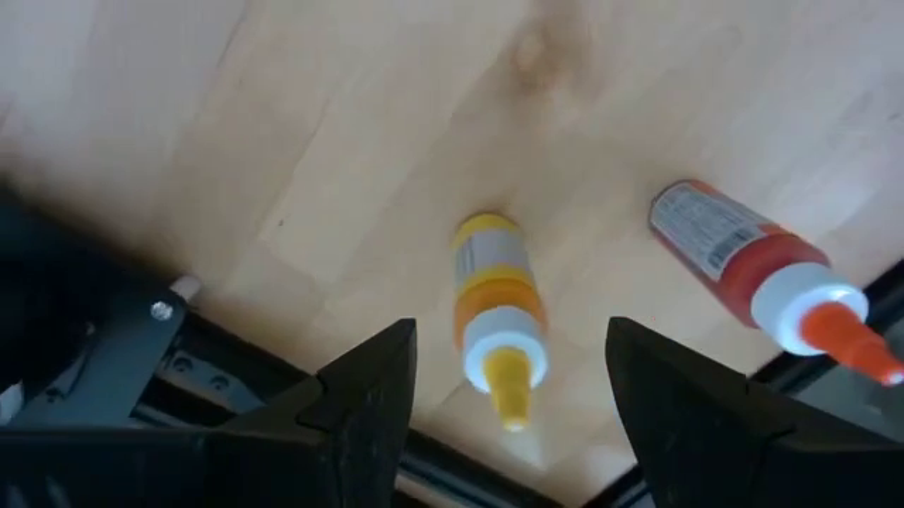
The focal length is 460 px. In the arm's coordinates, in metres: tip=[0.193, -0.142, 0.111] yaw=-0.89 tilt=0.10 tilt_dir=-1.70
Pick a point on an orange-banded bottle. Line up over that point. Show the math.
Orange-banded bottle: pixel (500, 315)
Spot straight below the gripper: (460, 195)
Offset right in the image ~ 0.006 m
Offset up in the image ~ -0.015 m
Image right, in the arm's axes = (cos(yaw), sin(yaw)) = (cos(-0.89), sin(-0.89)) = (0.629, -0.777)
Image up, in the arm's axes = (-sin(yaw), cos(yaw)) = (0.777, 0.629)
Move = offset right * image right + offset up * image up = 0.006 * (0.629, -0.777) + (-0.015) * (0.777, 0.629) = (-0.008, -0.014) m
Goal = tip + move = (0.193, -0.142) + (-0.008, -0.014) = (0.185, -0.156) m
Distance to move = sqrt((-0.008)**2 + (-0.014)**2) = 0.016 m
Lined up to begin with (within 0.02 m)? 0.016 < 0.02, so yes
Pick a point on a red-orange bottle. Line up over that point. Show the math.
Red-orange bottle: pixel (757, 265)
Spot straight below the gripper: (460, 195)
Offset right in the image ~ 0.094 m
Offset up in the image ~ -0.003 m
Image right, in the arm's axes = (cos(yaw), sin(yaw)) = (cos(-0.89), sin(-0.89)) = (0.629, -0.777)
Image up, in the arm's axes = (-sin(yaw), cos(yaw)) = (0.777, 0.629)
Move = offset right * image right + offset up * image up = 0.094 * (0.629, -0.777) + (-0.003) * (0.777, 0.629) = (0.057, -0.075) m
Goal = tip + move = (0.193, -0.142) + (0.057, -0.075) = (0.250, -0.217) m
Distance to move = sqrt(0.057**2 + (-0.075)**2) = 0.094 m
Lined up to begin with (within 0.02 m)? 0.094 >= 0.02, so no
